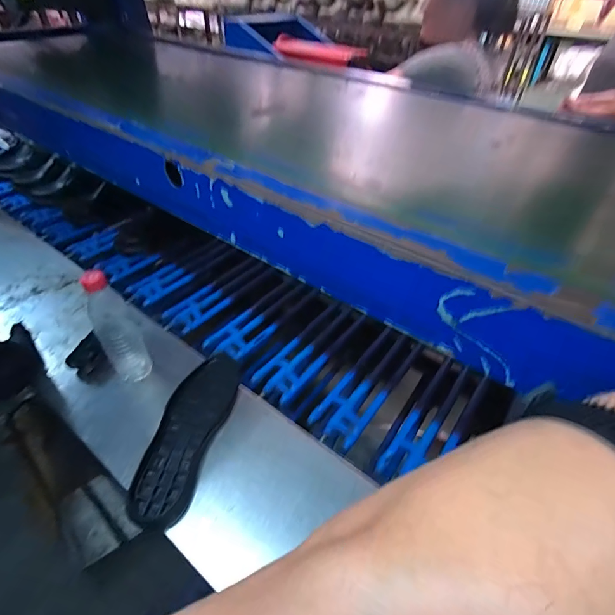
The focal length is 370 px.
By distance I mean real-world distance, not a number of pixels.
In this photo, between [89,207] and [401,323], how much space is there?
44.87 inches

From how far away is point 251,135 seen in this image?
165.3cm

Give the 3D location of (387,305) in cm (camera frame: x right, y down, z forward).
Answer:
(7.0, -0.1, 32.1)

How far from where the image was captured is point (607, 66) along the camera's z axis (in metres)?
0.878

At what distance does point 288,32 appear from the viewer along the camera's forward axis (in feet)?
5.966

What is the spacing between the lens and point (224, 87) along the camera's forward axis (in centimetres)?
142.4

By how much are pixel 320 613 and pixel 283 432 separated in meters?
0.538

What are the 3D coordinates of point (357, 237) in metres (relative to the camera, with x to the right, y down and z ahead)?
(0.039, -0.055, 0.288)

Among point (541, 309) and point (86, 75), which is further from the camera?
point (86, 75)

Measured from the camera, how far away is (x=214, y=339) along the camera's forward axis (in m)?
0.805

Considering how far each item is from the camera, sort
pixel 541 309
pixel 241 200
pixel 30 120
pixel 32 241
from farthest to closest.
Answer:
pixel 32 241
pixel 30 120
pixel 241 200
pixel 541 309

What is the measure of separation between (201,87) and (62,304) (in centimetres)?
95.9

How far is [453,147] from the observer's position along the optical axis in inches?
49.01

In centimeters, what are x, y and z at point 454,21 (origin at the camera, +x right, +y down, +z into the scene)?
(40.7, -79.2, 102.1)

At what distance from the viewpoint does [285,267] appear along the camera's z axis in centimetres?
36.9

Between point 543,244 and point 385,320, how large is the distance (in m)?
1.240

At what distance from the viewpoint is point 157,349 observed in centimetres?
71.1

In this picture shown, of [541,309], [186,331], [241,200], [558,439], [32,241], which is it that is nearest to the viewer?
[558,439]

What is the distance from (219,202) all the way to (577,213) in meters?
1.231

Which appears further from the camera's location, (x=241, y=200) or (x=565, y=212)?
(x=565, y=212)

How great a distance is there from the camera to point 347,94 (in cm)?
153.7

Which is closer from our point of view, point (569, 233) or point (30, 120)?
point (30, 120)

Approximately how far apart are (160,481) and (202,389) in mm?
156
